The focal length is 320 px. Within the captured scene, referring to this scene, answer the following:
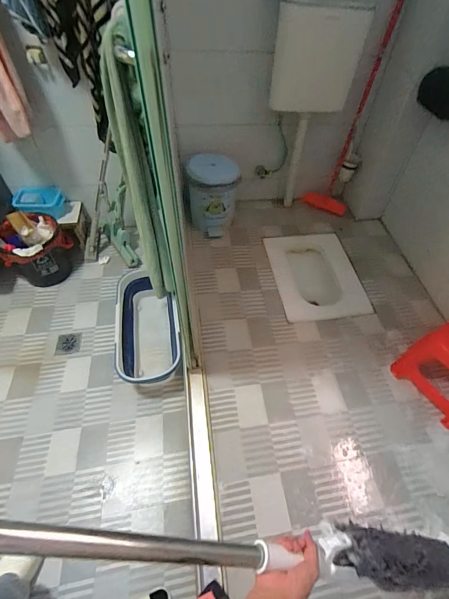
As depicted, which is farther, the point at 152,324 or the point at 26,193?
the point at 26,193

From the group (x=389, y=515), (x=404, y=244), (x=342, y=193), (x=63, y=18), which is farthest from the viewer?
(x=342, y=193)

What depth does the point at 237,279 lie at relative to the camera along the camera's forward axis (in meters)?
1.53

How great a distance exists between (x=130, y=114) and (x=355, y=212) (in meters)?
1.34

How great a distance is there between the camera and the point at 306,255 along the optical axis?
1681mm

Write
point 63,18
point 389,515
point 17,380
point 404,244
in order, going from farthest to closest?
1. point 404,244
2. point 17,380
3. point 63,18
4. point 389,515

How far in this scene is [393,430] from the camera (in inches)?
43.86

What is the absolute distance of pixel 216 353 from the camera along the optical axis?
1.27 m

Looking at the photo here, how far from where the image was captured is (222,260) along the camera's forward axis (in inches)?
61.92

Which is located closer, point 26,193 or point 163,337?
point 163,337

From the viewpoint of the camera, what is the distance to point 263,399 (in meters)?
1.18

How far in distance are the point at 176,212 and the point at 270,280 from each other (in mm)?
624

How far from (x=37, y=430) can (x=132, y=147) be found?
1.08m

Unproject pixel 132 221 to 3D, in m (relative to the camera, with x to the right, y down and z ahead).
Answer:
(-0.491, -0.426, 1.764)

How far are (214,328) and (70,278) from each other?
2.811 ft

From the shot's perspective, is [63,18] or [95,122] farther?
[95,122]

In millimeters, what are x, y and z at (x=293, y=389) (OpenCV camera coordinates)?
(266, 336, 1201)

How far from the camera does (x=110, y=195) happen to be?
1645mm

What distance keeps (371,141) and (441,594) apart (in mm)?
1817

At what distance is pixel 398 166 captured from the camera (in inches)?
61.67

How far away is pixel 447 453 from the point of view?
105.3cm

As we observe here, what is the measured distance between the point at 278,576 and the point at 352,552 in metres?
0.15

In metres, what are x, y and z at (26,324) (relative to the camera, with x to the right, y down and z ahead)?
(-0.911, 0.109, 1.574)
